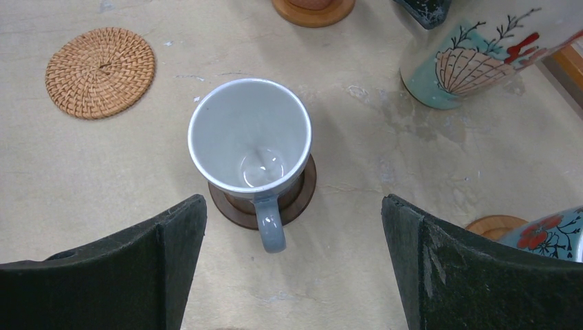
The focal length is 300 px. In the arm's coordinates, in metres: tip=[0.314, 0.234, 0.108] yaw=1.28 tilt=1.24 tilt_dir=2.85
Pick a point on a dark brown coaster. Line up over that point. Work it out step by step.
Dark brown coaster: pixel (236, 207)
Where the gripper would land: (295, 230)
Error right in the picture: about -0.048 m
Error up in the picture: about 0.016 m
Picture right, in the arm's axes = (cos(yaw), sin(yaw)) = (cos(1.28), sin(1.28)) = (0.287, 0.958)
Picture up, in the arm's axes = (-sin(yaw), cos(yaw)) = (-0.958, 0.287)
Move = error right * picture right + error up * picture up = -0.048 * (0.287, 0.958) + 0.016 * (-0.958, 0.287) = (-0.029, -0.041) m
Target = tip + move = (0.314, 0.234) + (-0.029, -0.041) = (0.285, 0.193) m
Distance to move = sqrt((-0.029)^2 + (-0.041)^2) = 0.050 m
Lined up before moving (within 0.02 m)? 0.050 >= 0.02, so no
